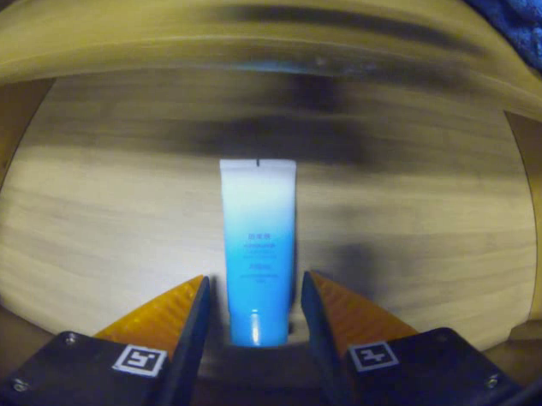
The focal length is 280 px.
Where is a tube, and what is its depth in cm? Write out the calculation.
Location: (258, 241)
Edges: (224, 253), (295, 253)
Size in pixels = 295 - 224 = 71 px
Physical size ~ 3.8 cm
Distance from the camera = focal length * physical size / size in pixels = 280 * 3.8 / 71 = 15.0 cm
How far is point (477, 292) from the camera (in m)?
0.137
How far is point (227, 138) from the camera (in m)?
0.182
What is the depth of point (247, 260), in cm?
14.0
